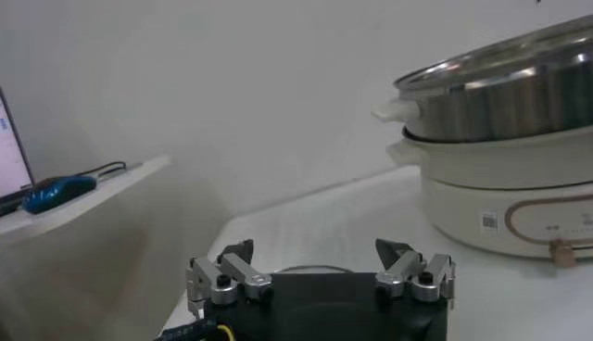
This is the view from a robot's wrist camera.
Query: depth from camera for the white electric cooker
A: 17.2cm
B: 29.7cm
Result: B
